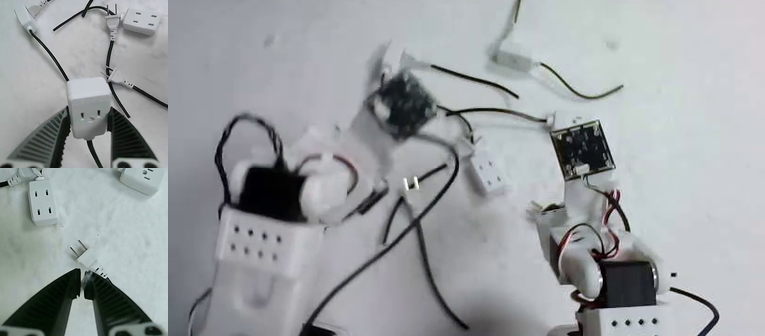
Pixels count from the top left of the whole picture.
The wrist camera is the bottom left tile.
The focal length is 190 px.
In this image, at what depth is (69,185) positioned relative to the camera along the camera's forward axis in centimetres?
22.7

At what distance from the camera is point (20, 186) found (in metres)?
0.222

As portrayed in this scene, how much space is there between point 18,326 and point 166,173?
0.814 feet

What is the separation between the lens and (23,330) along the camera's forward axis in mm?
77

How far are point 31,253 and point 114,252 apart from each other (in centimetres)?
9.6

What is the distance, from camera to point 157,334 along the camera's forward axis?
0.246 feet

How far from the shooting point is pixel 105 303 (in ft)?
0.329

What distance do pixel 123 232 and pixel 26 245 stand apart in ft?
0.377

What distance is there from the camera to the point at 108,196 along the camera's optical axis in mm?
229

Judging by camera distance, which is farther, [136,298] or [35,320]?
[136,298]

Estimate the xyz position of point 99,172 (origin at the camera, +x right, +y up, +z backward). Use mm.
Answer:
(19, 100, -232)

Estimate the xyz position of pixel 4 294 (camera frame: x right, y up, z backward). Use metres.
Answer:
(-0.086, -0.046, -0.207)

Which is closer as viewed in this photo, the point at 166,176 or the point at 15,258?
the point at 15,258

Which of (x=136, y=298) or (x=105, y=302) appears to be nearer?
(x=105, y=302)

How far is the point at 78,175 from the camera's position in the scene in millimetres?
230

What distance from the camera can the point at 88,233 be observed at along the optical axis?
22.2 centimetres
